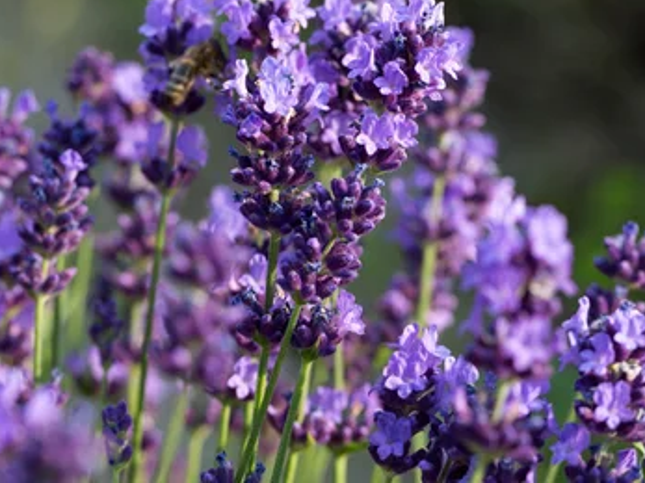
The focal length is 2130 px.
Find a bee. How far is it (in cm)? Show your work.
Location: (192, 71)
Edges: (164, 99), (220, 45)
Span in pixels = √((220 − 164)² + (99 − 45)²) = 78 px
Real span ≈ 1.5 cm
Distance from the camera = focal length × real span / span in pixels = 2130 × 1.5 / 78 = 41.0 cm
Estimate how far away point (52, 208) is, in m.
0.401
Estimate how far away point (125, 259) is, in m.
0.462
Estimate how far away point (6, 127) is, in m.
0.444
